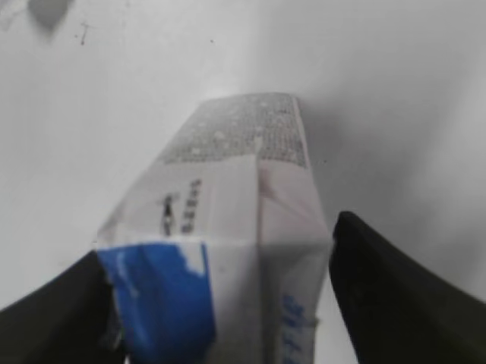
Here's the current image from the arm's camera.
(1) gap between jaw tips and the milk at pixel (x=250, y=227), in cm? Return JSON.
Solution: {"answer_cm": 6.6}
